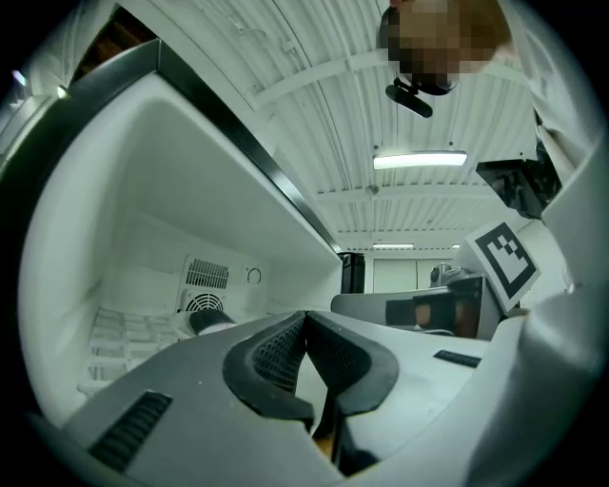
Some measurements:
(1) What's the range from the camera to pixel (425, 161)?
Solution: Around 1.65 m
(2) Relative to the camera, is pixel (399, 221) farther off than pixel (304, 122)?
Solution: Yes
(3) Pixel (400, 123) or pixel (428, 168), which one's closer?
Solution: Pixel (400, 123)
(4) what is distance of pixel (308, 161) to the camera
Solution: Around 2.69 m
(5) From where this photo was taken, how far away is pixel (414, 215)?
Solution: Around 3.75 m
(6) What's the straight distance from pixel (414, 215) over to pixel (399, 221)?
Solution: Around 0.55 m
